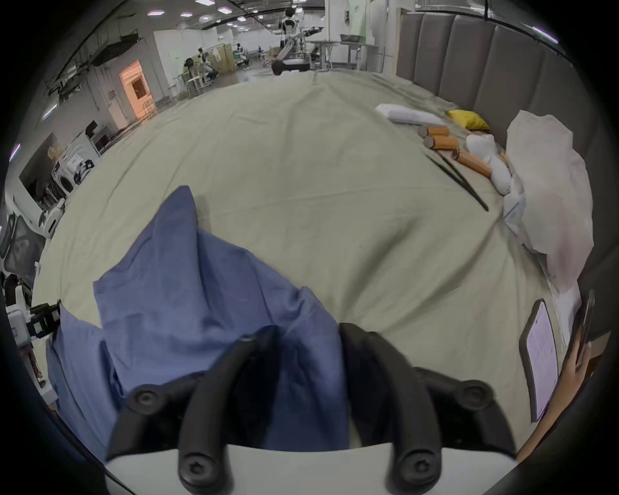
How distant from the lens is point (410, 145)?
19.9 centimetres

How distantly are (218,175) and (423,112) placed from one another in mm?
369

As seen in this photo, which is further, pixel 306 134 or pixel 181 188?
pixel 306 134

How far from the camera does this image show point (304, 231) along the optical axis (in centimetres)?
14.0

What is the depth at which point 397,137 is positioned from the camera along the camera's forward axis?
207mm

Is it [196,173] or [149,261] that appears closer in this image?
[149,261]

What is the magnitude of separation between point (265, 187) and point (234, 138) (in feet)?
0.455

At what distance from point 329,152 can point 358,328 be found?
0.589 feet

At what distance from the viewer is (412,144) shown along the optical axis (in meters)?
0.200

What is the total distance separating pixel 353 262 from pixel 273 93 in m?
0.456

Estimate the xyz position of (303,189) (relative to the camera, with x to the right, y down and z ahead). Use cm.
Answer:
(-0.6, -5.3, 16.1)

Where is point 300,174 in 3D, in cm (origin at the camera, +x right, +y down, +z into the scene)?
(-0.9, -7.3, 17.2)

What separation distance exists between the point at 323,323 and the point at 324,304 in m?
0.014

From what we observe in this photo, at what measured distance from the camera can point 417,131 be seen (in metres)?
0.222

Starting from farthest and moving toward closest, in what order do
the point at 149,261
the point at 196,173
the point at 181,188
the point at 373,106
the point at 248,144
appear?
the point at 373,106 > the point at 248,144 > the point at 196,173 > the point at 181,188 > the point at 149,261

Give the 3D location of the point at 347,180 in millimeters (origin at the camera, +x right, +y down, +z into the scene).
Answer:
(36, -64, 165)

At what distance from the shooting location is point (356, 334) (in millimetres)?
91

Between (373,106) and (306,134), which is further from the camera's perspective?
(373,106)

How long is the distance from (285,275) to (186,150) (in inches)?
10.89

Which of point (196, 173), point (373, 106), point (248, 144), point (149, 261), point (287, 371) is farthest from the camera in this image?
point (373, 106)

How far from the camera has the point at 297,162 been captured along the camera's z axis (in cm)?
18.2

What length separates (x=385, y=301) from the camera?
112 mm

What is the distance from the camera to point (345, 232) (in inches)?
5.40
